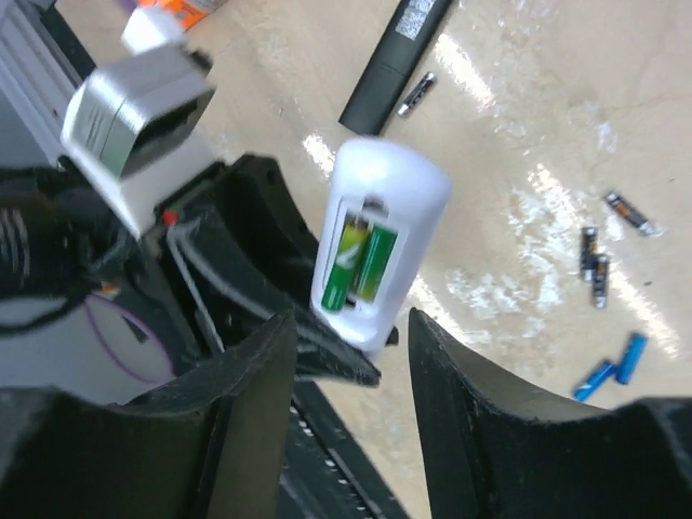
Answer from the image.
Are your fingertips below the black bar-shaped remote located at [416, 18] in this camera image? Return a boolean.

True.

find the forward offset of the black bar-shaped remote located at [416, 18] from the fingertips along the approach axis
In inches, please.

About 11.6 inches.

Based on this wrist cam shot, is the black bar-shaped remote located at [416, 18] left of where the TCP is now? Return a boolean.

False

